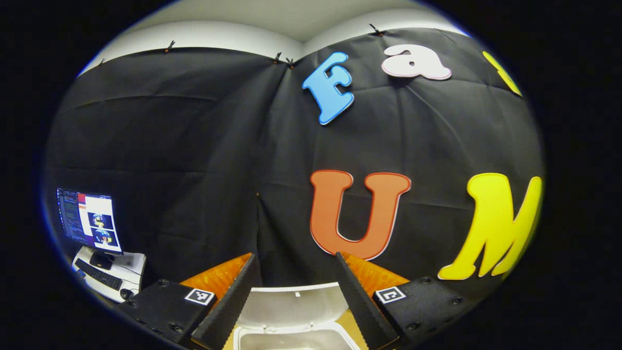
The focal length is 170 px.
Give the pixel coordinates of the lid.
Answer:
(293, 305)

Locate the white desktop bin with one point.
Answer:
[353, 347]

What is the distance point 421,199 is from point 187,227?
82.6 centimetres

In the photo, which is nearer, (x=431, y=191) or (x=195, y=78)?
(x=431, y=191)

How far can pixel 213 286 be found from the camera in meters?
0.067

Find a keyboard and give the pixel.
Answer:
(99,274)

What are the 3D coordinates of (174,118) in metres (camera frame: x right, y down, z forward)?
(-0.547, -0.275, 0.480)

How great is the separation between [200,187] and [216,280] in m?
0.624

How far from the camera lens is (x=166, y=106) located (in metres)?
0.446

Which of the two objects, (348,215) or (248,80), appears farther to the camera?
(248,80)

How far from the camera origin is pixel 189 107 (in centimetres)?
51.3

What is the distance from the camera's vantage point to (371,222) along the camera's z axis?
400 millimetres

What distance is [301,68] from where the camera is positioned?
0.688 metres

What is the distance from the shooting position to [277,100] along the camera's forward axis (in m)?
0.712

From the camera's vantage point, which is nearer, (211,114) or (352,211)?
(352,211)

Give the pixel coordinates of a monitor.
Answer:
(90, 220)

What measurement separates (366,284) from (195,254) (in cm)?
78.4

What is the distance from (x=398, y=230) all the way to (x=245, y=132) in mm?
678

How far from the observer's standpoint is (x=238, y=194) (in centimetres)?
64.2

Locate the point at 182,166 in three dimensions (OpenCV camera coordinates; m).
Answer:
(-0.506, -0.045, 0.527)

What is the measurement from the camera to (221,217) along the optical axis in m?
0.605
